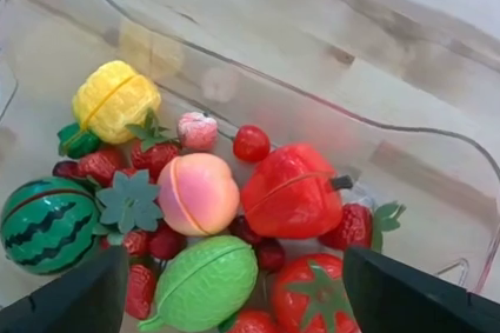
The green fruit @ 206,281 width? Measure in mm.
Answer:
roughly 52 mm
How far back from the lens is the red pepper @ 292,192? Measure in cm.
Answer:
roughly 22.0 cm
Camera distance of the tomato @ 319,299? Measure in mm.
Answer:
roughly 212 mm
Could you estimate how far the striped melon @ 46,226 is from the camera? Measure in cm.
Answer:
roughly 22.2 cm
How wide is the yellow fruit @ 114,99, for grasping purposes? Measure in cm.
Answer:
roughly 4.5 cm
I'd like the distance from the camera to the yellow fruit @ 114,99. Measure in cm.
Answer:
roughly 24.5 cm
